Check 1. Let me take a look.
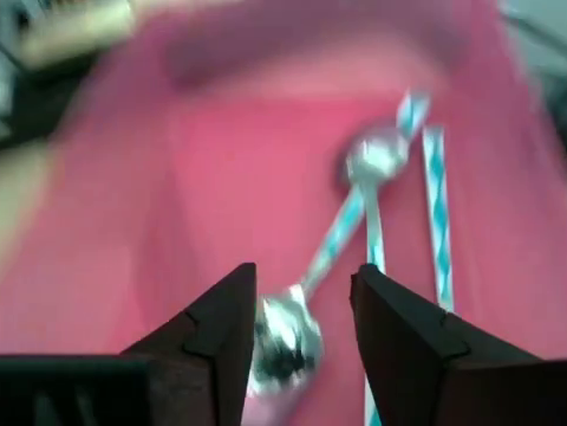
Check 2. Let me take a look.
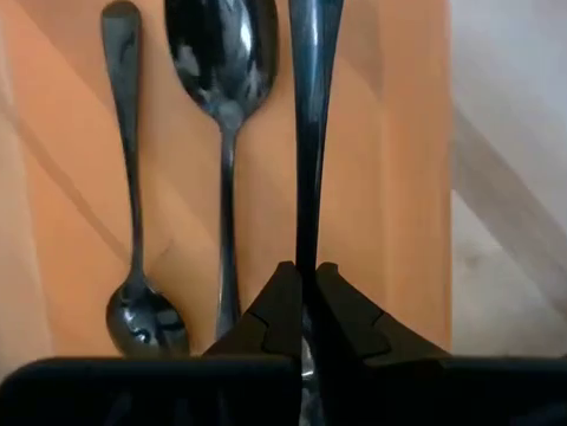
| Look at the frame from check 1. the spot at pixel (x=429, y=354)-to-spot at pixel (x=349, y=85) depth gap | 18.5cm |
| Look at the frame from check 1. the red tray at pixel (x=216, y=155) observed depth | 23.5cm |
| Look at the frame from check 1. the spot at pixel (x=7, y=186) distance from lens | 24.2cm |
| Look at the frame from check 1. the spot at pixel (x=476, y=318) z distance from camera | 16.7cm |
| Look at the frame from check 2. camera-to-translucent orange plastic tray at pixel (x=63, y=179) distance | 17.9cm |
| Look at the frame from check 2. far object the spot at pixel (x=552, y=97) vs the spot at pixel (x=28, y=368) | the spot at pixel (x=552, y=97) |
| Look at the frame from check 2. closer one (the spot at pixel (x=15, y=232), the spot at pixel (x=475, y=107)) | the spot at pixel (x=475, y=107) |
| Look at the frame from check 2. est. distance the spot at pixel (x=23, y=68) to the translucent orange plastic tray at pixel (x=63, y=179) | 5.5cm |
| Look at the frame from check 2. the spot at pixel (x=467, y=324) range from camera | 16.1cm |
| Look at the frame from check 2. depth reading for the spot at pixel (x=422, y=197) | 15.7cm |
